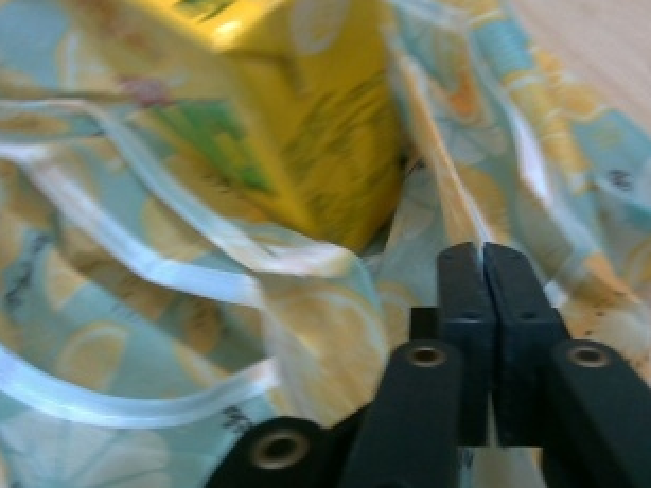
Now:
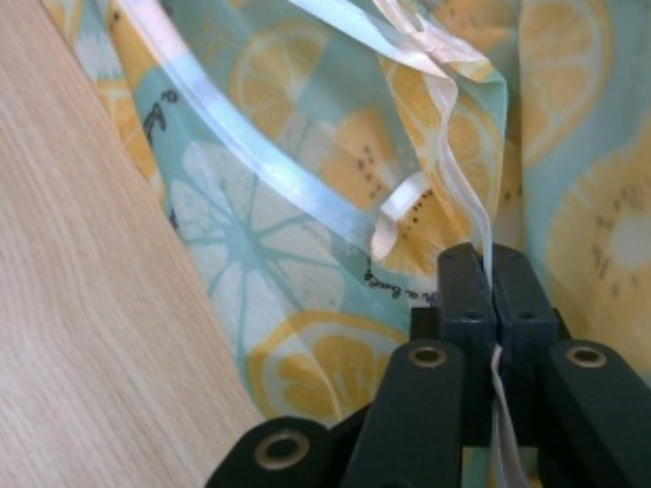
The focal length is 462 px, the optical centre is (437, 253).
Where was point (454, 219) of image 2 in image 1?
hidden
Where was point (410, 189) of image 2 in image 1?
hidden
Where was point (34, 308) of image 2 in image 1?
out of view
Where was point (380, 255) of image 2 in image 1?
hidden
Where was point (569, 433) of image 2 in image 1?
on the gripper
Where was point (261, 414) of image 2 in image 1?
out of view
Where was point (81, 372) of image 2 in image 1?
out of view
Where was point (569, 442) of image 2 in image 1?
on the gripper
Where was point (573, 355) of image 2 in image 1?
on the gripper
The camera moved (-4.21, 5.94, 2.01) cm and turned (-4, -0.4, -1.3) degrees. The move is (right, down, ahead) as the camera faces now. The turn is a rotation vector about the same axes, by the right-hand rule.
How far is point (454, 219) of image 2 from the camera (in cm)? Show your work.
Same point in image 1: hidden, so can't triangulate
Depth by eye ≈ 11.1 cm
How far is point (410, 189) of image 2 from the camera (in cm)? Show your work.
Same point in image 1: hidden, so can't triangulate
Depth by eye ≈ 11.4 cm
